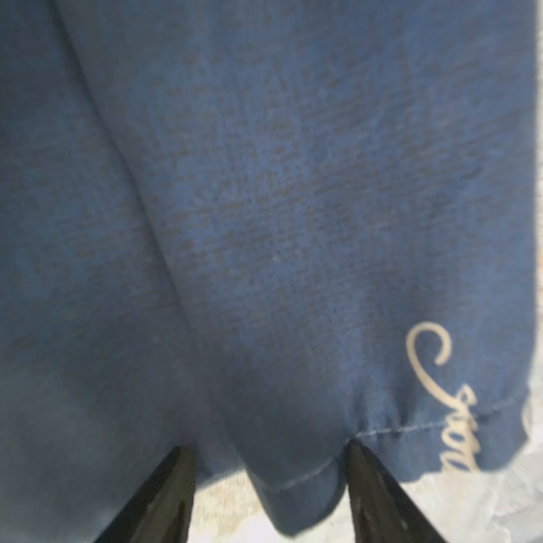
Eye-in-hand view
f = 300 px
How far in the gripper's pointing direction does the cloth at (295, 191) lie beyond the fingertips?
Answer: 0.013 metres
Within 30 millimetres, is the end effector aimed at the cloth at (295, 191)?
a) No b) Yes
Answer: a
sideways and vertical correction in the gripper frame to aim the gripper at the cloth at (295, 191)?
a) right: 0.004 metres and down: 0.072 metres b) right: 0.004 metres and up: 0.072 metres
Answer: b
